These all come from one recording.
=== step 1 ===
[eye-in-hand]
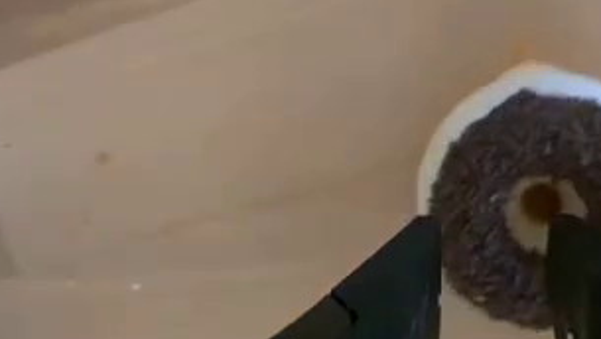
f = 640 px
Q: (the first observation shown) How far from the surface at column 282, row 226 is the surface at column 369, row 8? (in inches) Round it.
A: The vector from the surface at column 369, row 8 to the surface at column 282, row 226 has a length of 2 in.
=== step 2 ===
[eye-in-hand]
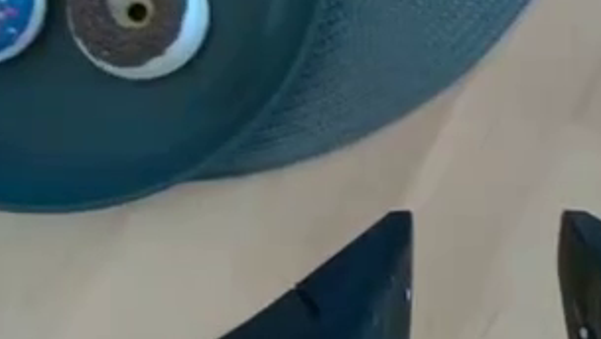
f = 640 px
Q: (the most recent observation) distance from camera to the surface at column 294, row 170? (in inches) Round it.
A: The estimated depth of the surface at column 294, row 170 from the camera is 11 in.
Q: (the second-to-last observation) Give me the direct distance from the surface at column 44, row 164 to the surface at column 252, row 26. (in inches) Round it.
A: The real-world distance between the surface at column 44, row 164 and the surface at column 252, row 26 is approximately 2 in.
